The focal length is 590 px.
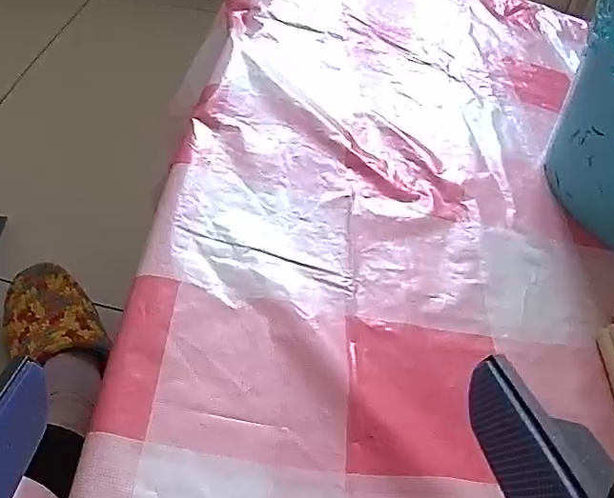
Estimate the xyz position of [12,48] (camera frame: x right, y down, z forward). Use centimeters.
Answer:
(-56.8, -38.6, 98.8)

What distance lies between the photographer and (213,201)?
21.6 cm

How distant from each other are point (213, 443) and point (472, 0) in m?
0.385

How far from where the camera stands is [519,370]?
0.194m

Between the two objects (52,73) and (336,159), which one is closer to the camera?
(336,159)

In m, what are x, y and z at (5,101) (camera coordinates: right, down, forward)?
(-0.513, -0.248, 0.884)

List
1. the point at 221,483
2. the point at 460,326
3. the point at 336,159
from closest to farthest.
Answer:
1. the point at 221,483
2. the point at 460,326
3. the point at 336,159

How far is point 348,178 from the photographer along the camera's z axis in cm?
24.2

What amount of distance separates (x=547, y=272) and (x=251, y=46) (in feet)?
0.607

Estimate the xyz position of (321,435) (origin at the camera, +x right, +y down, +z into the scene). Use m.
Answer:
(0.005, 0.054, 0.162)

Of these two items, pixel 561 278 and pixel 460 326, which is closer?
pixel 460 326

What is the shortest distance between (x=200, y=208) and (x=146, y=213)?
60.9 centimetres

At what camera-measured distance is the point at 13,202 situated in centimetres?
75.2

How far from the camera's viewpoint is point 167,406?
0.517ft

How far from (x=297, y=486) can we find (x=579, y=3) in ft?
4.122

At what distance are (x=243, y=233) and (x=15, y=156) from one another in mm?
744

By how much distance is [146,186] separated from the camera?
0.824 metres

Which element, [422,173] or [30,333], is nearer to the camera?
[422,173]

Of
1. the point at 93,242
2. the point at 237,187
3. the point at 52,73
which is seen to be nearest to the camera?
the point at 237,187

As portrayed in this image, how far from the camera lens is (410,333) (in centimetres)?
19.5

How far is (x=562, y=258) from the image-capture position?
0.240 meters

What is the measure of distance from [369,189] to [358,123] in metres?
0.046

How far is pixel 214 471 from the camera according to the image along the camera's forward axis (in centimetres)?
14.8
